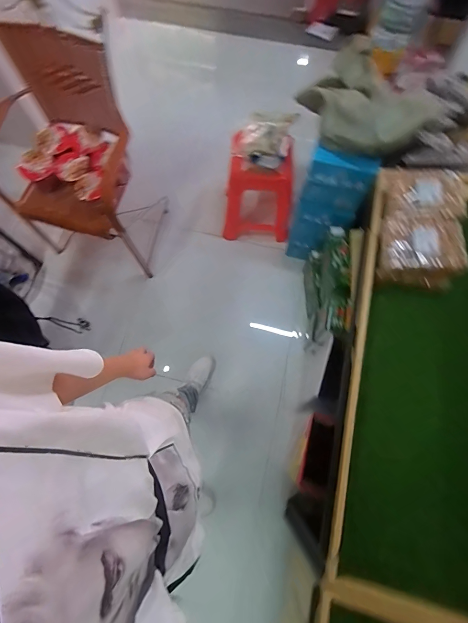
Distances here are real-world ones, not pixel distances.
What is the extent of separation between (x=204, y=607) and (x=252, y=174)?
179.9 centimetres

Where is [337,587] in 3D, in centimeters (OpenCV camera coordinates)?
(22.9, 61.4, 71.0)

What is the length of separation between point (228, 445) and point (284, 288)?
0.836 m

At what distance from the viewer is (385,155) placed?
41.75 inches

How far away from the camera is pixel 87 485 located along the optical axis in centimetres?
29.1

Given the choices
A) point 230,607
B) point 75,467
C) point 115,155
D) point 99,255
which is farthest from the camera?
point 99,255

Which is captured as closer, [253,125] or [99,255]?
[253,125]

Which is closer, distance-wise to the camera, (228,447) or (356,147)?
(356,147)

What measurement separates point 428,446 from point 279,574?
34.13 inches

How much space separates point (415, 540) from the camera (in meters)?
0.736

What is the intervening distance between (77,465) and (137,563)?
129 mm

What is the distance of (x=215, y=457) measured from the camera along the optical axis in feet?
4.839

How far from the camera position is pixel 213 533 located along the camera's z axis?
1.347 m

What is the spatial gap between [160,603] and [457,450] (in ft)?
2.603

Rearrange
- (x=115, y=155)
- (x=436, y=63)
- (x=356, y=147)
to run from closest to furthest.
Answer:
(x=356, y=147)
(x=115, y=155)
(x=436, y=63)

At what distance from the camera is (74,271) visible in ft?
5.404

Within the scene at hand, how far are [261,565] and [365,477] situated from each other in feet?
2.494

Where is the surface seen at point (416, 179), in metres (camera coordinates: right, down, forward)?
(0.547, -0.396, 0.959)

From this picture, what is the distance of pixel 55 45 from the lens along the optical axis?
3.378ft

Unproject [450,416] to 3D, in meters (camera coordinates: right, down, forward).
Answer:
(0.589, 0.286, 0.872)

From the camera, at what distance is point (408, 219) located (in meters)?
0.929

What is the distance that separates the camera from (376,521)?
78.9 cm

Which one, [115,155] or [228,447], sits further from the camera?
[228,447]
